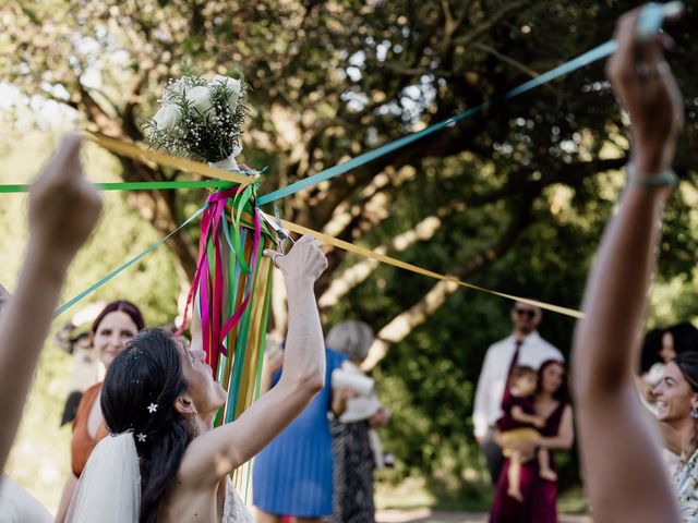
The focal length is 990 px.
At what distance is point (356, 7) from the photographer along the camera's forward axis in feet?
27.6

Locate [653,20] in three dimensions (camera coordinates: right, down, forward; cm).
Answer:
(37, -30, 121)

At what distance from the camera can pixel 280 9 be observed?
27.5ft

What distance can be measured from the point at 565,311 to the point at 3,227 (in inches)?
502

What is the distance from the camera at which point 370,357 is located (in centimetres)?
1020

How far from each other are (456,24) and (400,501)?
8.80m

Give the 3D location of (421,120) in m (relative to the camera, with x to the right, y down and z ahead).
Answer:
(0.72, -1.40, 9.77)

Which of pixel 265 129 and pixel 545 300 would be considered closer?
pixel 265 129

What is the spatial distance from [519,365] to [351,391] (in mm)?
1597

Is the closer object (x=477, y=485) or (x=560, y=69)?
(x=560, y=69)

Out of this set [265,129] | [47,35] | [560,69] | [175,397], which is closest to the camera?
[560,69]

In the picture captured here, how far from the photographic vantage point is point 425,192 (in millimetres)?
11828

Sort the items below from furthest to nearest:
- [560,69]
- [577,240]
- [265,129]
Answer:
1. [577,240]
2. [265,129]
3. [560,69]

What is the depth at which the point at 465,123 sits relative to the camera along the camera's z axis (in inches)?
363

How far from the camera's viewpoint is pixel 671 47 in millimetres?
1251

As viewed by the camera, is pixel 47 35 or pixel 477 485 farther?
pixel 477 485

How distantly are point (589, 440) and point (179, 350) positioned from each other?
1.86 m

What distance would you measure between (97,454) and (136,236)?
11.7 metres

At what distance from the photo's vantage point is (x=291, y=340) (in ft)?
8.89

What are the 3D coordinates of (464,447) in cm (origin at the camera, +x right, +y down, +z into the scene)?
(172, 277, 1476)

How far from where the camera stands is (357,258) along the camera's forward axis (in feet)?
41.6

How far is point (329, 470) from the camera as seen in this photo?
23.5ft

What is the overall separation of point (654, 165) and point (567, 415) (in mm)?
6816
